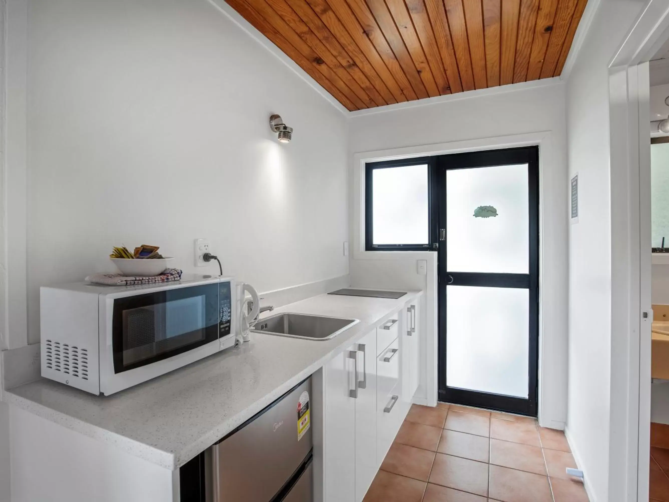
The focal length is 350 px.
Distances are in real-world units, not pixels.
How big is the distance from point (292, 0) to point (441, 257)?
206 cm

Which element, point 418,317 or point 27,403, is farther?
point 418,317

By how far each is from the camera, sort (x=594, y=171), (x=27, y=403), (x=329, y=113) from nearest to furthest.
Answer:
(x=27, y=403) → (x=594, y=171) → (x=329, y=113)

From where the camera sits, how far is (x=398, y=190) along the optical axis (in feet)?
9.91

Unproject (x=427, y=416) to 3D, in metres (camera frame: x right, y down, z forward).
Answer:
(0.70, 1.26, 2.64)

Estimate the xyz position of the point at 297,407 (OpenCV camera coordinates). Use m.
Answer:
(-0.12, 0.48, 1.06)

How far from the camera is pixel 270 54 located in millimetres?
1970

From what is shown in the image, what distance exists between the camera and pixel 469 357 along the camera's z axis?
9.16 feet

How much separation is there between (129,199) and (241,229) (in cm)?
60

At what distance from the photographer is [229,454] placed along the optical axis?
78 centimetres

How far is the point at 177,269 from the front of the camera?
1.17 meters

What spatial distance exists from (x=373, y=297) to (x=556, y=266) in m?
1.29

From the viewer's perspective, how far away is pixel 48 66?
98 cm

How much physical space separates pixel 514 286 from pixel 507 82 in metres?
1.49

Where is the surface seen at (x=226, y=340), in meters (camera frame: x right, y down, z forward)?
(-0.38, 0.31, 1.20)

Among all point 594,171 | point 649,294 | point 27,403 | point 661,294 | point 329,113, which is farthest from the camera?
point 329,113

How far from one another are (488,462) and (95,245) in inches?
92.4

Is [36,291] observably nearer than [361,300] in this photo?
Yes

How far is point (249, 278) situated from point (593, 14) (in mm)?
2104

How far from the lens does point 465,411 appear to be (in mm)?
2729

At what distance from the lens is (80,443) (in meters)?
0.77

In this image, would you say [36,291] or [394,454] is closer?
[36,291]

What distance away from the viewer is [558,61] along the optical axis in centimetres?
220
